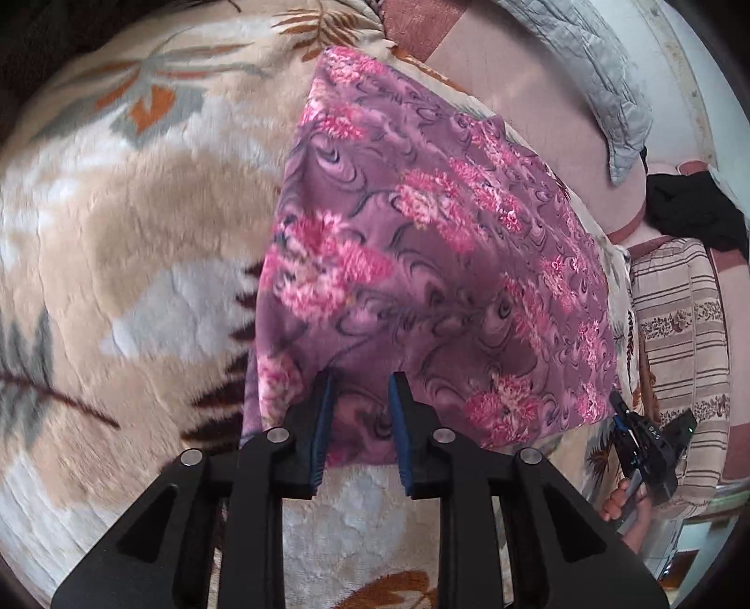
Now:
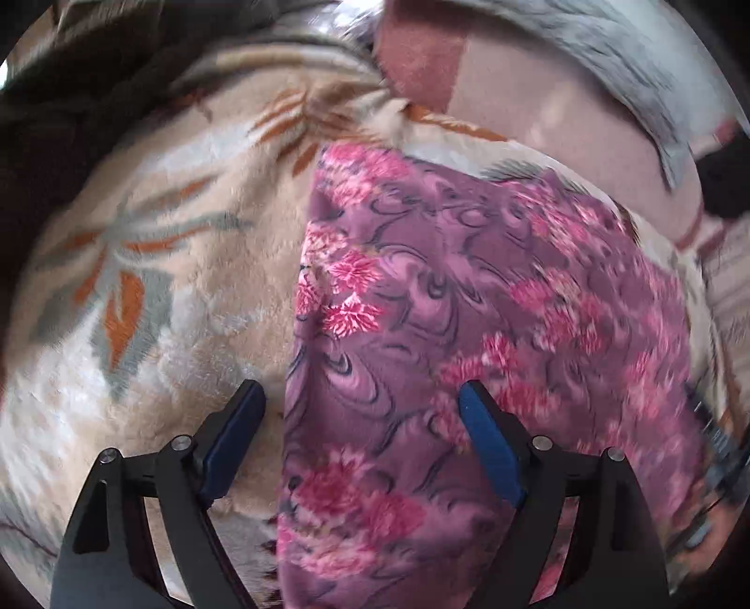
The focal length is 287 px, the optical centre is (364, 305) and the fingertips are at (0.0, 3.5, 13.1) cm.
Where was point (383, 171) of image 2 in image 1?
[369, 68]
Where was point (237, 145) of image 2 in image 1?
[264, 30]
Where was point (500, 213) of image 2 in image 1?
[448, 119]
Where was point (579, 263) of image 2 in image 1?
[504, 174]
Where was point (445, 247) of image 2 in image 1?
[405, 120]
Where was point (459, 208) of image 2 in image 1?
[418, 105]
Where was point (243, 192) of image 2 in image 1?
[267, 58]
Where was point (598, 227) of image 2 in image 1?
[528, 164]
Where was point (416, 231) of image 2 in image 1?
[387, 106]
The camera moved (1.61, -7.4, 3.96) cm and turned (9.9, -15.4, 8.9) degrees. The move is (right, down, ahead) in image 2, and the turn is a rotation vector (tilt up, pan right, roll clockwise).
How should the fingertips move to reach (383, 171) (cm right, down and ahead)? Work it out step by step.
In image 1: (369, 68)
Lens distortion: too large to triangulate
Depth ≈ 14.6 cm
Right of the camera ≈ 1.0 cm
Down from the camera ≈ -7.4 cm
Offset = (right, down, depth) - fingertips = (1.0, -7.4, 14.6) - (0.0, 3.5, 13.1) = (1.0, -10.9, 1.5) cm
Would closing now pinch that exact spot? no
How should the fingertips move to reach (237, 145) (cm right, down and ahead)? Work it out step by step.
In image 1: (264, 30)
Lens distortion: too large to triangulate
Depth ≈ 15.1 cm
Right of the camera ≈ -8.2 cm
Down from the camera ≈ -10.4 cm
Offset = (right, down, depth) - fingertips = (-8.2, -10.4, 15.1) - (0.0, 3.5, 13.1) = (-8.2, -13.9, 2.0) cm
Would closing now pinch that exact spot? no
